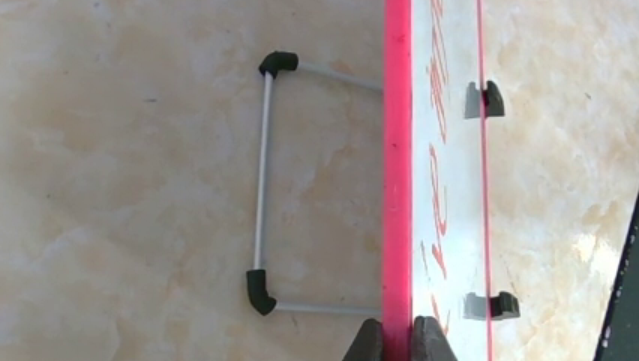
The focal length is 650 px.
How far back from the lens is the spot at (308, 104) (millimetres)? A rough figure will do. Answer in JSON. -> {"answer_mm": 413}
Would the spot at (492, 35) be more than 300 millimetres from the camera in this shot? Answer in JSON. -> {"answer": true}
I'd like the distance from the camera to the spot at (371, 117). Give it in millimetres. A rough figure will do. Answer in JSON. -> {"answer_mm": 433}
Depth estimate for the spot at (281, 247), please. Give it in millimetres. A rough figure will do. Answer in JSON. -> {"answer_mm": 378}
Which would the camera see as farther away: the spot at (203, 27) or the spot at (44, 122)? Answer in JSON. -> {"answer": "spot at (203, 27)"}
